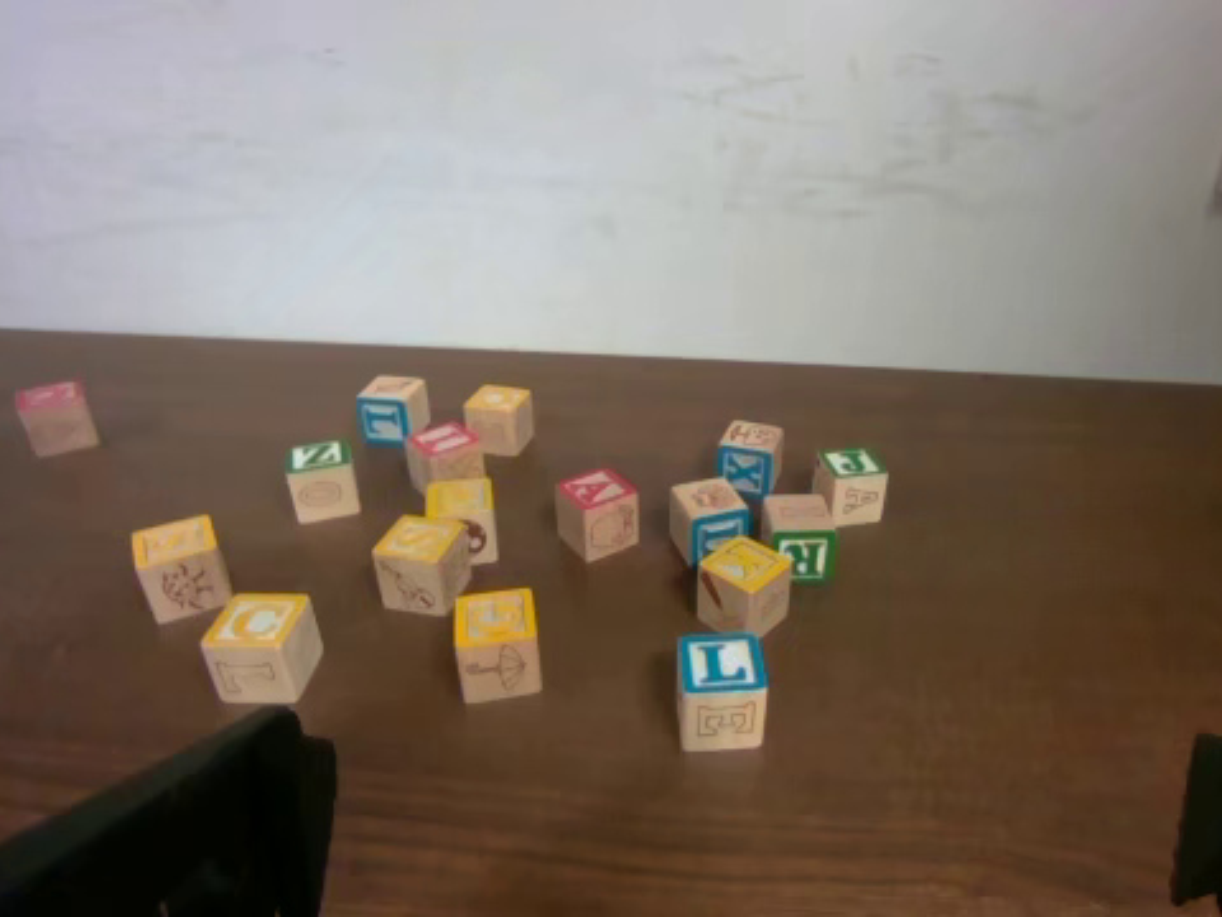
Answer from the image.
Grasp planning: width of the cube @ (x=719, y=658)? [centimetres] Tell me briefly. About 3 cm.
